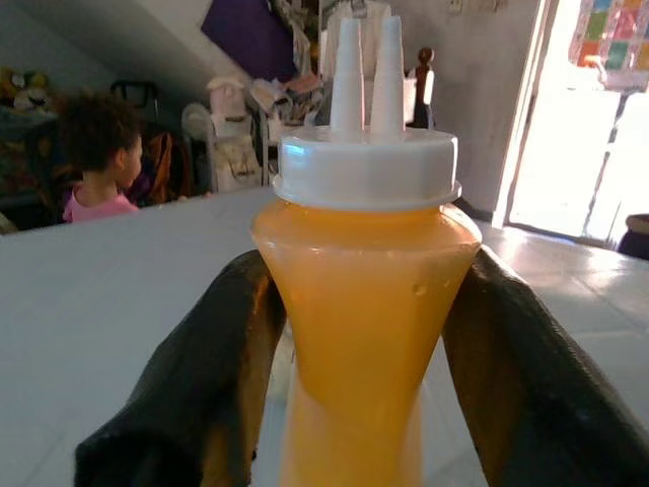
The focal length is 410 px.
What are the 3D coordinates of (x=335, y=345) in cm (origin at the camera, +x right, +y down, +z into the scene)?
(0.3, 1.9, 7.6)

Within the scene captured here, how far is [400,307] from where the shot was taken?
0.07 meters

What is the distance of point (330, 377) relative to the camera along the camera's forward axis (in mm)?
82

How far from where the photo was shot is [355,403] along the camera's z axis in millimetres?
84

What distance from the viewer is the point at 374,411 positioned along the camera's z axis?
0.279 ft

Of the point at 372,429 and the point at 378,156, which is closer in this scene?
the point at 378,156

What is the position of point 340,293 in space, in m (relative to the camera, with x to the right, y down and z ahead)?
(0.003, 0.009, 0.069)

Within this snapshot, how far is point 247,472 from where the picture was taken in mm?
65

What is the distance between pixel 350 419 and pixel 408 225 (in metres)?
0.04

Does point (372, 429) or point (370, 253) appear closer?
point (370, 253)

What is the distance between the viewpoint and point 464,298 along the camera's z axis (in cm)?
8.1

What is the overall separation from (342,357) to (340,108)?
4.6 cm

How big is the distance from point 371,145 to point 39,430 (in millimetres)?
260

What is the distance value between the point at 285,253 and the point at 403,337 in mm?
26

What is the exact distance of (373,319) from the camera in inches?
2.78

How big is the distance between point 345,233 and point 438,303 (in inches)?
0.83

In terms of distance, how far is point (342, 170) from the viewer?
0.07 meters

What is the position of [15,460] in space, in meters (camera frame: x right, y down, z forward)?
(-0.154, 0.110, 0.210)

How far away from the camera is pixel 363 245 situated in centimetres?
6.5

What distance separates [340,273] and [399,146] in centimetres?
2.2
